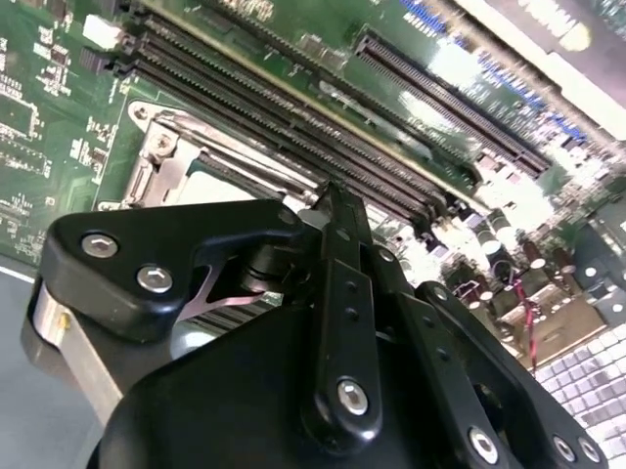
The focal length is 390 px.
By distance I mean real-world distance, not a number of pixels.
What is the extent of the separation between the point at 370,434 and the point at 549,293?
0.536ft

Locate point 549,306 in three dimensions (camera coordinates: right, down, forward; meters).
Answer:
(0.118, 0.037, 0.191)

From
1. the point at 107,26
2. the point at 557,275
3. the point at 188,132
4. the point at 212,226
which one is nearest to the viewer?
the point at 212,226

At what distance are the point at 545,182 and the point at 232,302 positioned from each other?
142 millimetres

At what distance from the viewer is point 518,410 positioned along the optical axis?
0.088 metres

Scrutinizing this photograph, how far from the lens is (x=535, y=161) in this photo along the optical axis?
150 mm

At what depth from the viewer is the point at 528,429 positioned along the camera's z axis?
0.273ft

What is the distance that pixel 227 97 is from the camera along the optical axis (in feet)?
0.481

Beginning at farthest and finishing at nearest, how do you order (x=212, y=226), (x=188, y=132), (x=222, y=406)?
(x=188, y=132)
(x=212, y=226)
(x=222, y=406)

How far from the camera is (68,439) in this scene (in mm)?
172

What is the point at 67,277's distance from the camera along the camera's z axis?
71mm

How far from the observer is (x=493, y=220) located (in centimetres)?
17.9

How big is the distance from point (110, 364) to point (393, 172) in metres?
0.131

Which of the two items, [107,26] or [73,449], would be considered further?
[73,449]

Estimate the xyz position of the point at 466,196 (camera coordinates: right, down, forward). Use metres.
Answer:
(0.054, -0.012, 0.136)

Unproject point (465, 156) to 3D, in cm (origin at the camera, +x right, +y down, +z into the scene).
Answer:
(6.4, -3.1, 16.0)

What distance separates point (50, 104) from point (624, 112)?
0.187m

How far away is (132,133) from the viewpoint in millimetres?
160

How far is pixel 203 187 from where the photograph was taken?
166 mm

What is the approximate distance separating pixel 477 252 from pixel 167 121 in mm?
155

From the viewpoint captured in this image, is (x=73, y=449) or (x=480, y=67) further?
(x=73, y=449)

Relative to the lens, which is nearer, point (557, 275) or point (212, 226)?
point (212, 226)

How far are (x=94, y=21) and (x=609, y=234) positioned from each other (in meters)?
0.212
